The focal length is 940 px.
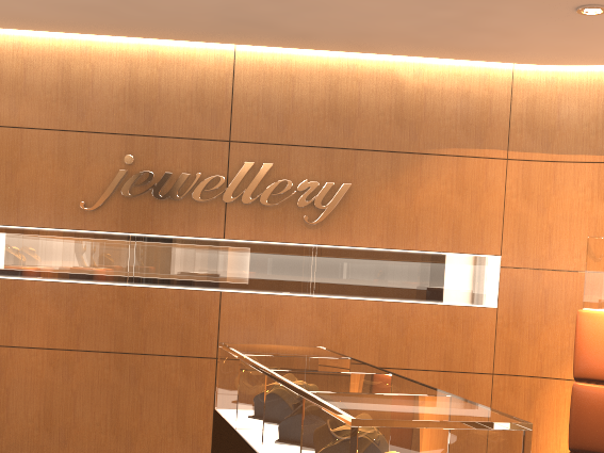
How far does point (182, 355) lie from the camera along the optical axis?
717 centimetres

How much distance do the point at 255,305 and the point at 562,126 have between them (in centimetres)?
273

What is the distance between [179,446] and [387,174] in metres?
2.63

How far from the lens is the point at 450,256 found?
7.34 metres

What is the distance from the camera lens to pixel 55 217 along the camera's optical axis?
7.15 metres

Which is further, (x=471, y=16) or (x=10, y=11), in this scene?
(x=10, y=11)

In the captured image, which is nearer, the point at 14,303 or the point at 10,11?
the point at 10,11

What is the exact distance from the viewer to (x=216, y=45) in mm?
7284

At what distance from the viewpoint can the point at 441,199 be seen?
7345 mm

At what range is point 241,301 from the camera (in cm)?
722

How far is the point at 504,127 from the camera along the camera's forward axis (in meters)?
7.40

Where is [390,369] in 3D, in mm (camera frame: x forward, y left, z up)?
(7268, -683, -1104)

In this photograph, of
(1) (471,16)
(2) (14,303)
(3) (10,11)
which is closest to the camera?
(1) (471,16)

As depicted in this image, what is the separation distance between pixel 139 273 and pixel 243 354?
8.96 feet

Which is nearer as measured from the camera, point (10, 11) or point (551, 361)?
point (10, 11)

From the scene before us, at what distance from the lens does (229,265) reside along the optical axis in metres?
7.23

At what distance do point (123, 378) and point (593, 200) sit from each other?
12.6 feet

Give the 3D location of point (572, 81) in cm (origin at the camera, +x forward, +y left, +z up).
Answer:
(737, -206, 110)

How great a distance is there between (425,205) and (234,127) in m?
1.58

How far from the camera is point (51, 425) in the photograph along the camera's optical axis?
7090 mm

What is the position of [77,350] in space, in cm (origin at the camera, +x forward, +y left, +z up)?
(713, 172, -94)

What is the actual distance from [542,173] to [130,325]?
3.38 metres

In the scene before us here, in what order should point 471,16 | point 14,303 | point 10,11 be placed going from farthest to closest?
point 14,303 → point 10,11 → point 471,16
